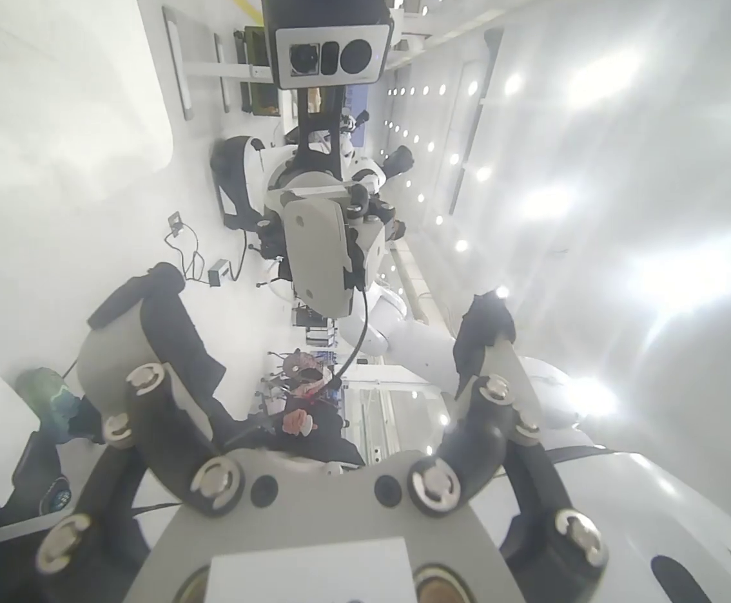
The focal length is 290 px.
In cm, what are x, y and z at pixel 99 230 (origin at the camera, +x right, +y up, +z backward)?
(-104.1, 27.9, -98.9)

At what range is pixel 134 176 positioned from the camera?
322 millimetres

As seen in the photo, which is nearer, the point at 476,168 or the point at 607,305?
the point at 607,305

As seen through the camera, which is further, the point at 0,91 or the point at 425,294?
the point at 425,294

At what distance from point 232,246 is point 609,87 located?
4.820 meters

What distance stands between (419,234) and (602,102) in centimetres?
394.2

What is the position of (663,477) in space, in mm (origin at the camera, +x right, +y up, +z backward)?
(316, -187, -362)

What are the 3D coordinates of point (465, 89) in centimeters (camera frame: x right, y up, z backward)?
(193.6, 424.1, -574.9)

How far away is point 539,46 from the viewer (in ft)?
14.722

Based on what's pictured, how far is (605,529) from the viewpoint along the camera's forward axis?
298 mm

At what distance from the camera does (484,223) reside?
18.684 ft

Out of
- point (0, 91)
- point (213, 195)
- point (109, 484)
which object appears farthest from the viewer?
point (213, 195)

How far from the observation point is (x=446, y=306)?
646.8 centimetres

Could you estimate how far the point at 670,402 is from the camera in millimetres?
3463

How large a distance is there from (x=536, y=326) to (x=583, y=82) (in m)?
3.376

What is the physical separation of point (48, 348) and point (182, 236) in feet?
3.044

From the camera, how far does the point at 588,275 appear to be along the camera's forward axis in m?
4.099

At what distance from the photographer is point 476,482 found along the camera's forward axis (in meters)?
0.070

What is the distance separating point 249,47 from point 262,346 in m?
3.047

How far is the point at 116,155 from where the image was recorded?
0.293 meters

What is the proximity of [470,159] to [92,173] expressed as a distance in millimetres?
6724

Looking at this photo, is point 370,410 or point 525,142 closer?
point 525,142

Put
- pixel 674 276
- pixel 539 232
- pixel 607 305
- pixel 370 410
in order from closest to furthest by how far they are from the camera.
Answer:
pixel 674 276, pixel 607 305, pixel 539 232, pixel 370 410
